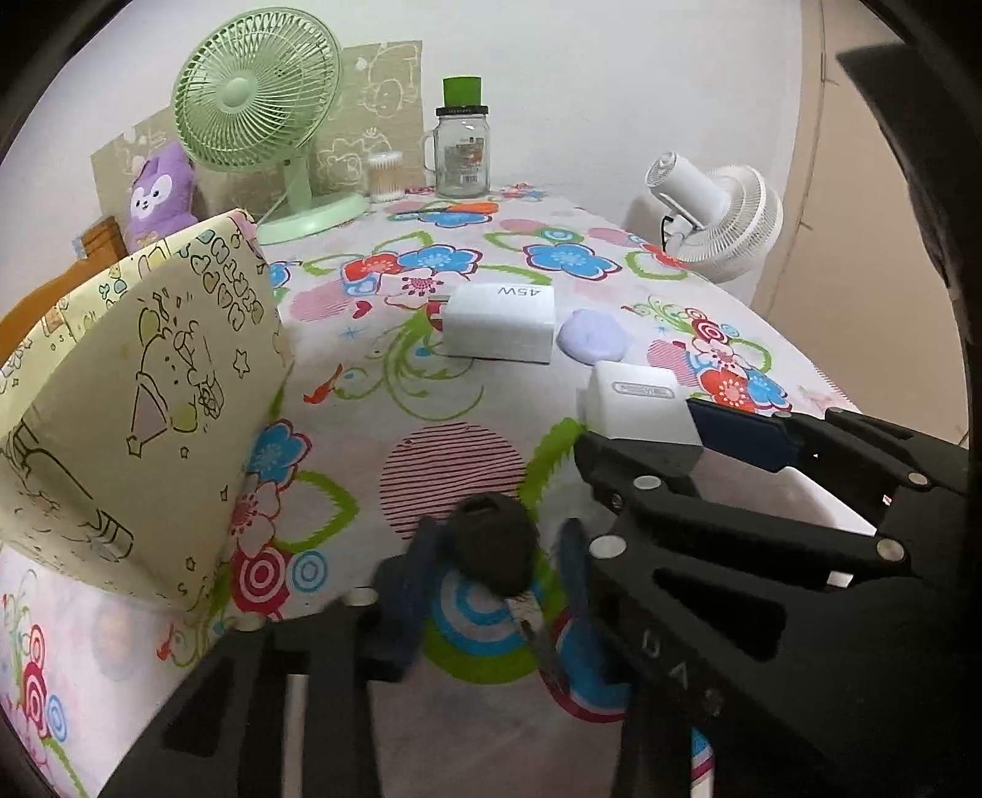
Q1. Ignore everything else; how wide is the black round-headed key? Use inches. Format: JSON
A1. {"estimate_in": 1.3}

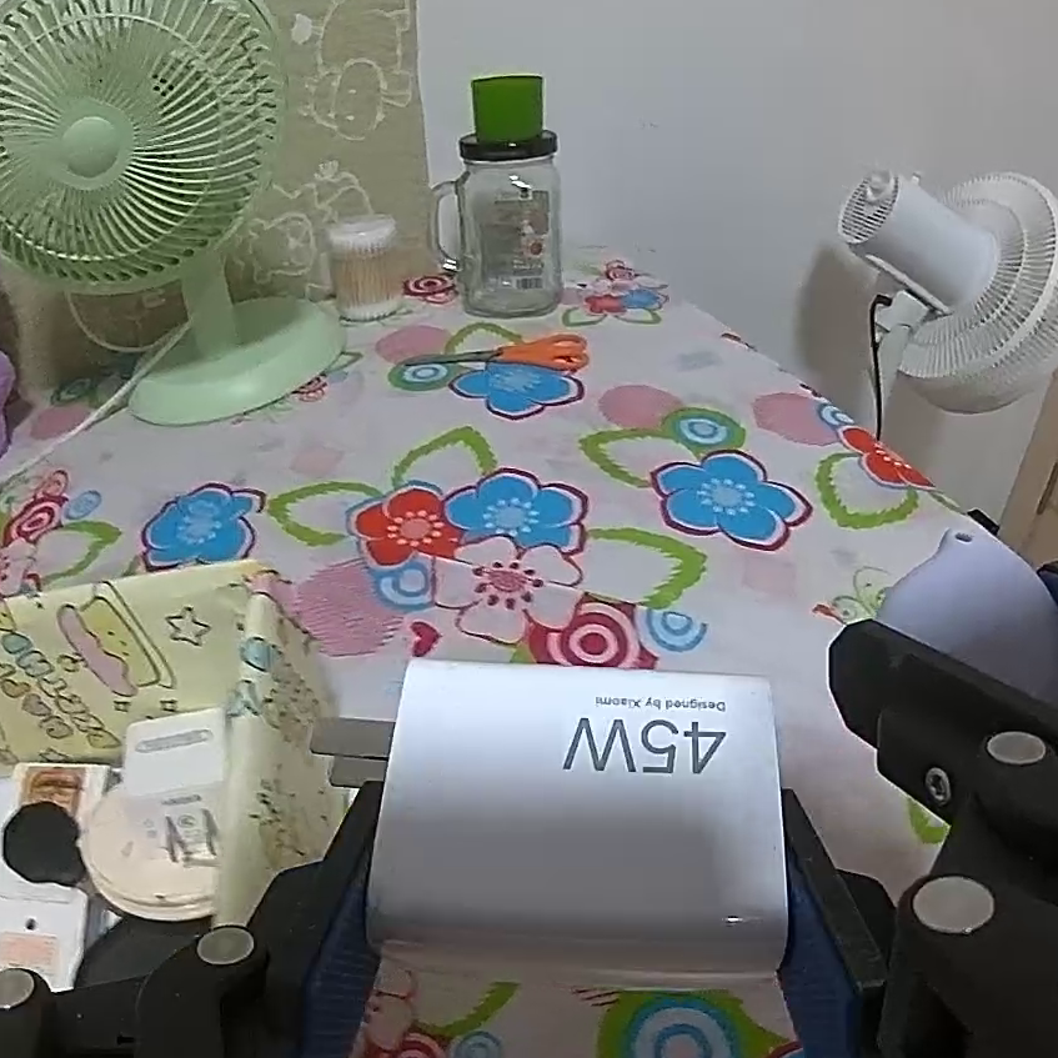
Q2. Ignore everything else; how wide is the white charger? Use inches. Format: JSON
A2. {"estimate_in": 2.2}

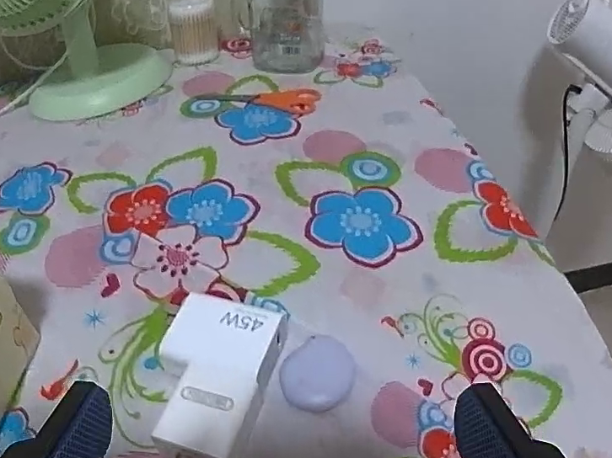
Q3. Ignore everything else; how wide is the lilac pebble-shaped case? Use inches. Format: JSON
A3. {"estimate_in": 1.7}

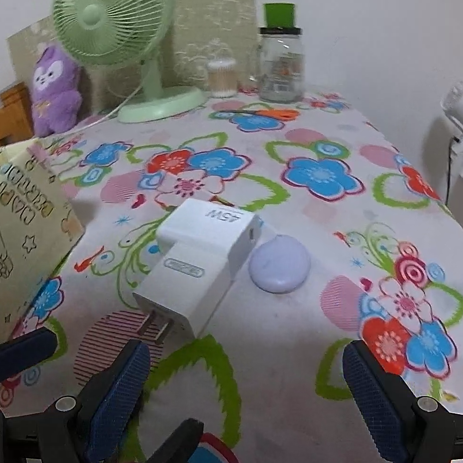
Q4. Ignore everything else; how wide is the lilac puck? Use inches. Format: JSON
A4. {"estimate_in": 1.6}

